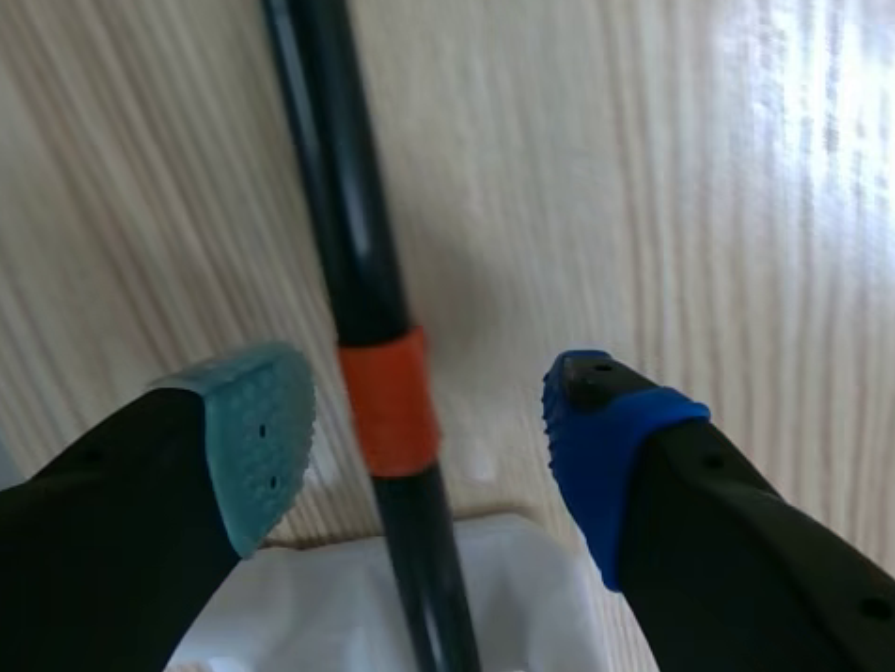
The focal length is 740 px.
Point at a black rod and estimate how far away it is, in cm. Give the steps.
Position in the image: (343, 208)
Opposite edges: (339, 363), (422, 344)
Apparent size = √((422 - 339)² + (363 - 344)²) = 85 px
Real size ≈ 1.2 cm
Distance = focal length · real size / apparent size = 740 · 1.2 / 85 = 10.4 cm
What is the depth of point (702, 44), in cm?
11.2
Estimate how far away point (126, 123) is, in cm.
11.4
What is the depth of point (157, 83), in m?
0.11
